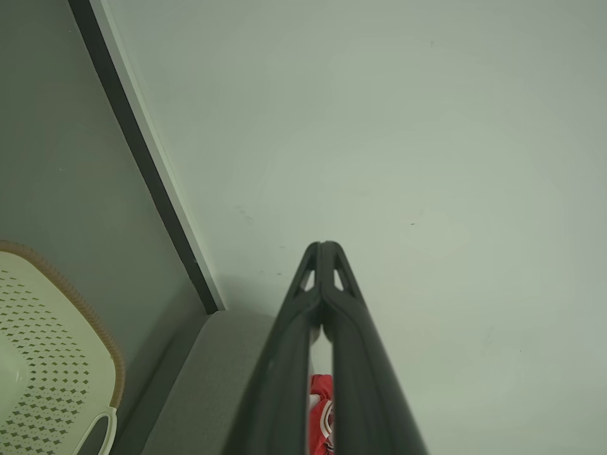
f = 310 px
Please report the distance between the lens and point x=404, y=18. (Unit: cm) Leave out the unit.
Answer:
48.2
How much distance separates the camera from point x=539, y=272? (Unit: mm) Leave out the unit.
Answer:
631
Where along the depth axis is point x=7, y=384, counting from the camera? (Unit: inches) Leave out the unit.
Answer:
15.7
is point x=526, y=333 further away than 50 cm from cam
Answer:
Yes.
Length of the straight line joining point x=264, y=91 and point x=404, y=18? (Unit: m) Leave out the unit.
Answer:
0.259
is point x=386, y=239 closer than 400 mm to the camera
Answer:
No.
